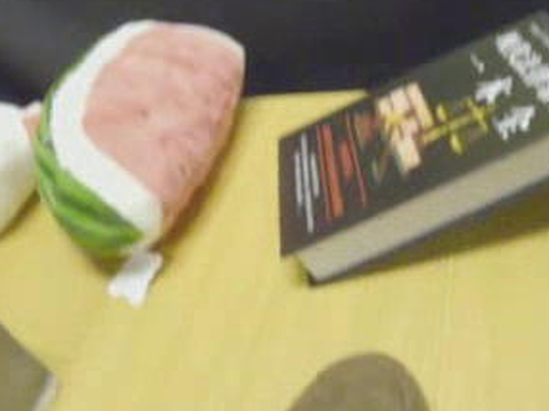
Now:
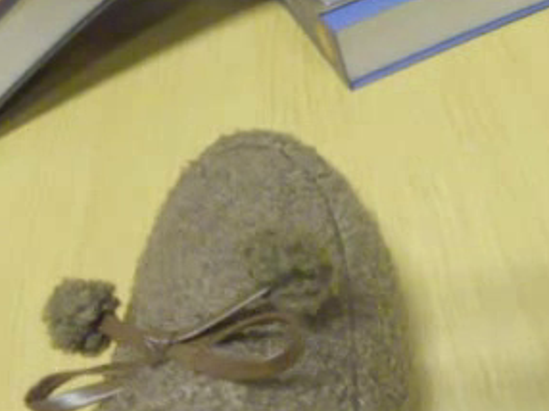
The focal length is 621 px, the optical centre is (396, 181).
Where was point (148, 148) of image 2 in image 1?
[541, 320]
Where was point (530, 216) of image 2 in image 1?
out of view
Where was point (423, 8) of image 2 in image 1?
out of view
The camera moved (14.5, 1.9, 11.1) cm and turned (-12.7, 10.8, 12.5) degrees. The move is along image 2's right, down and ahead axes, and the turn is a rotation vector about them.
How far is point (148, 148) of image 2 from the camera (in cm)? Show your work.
In image 1: (541, 320)
Lens distortion: too large to triangulate
Depth by eye: about 27.6 cm
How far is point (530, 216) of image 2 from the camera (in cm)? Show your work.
In image 1: out of view, so can't triangulate
Depth by eye: about 22.0 cm
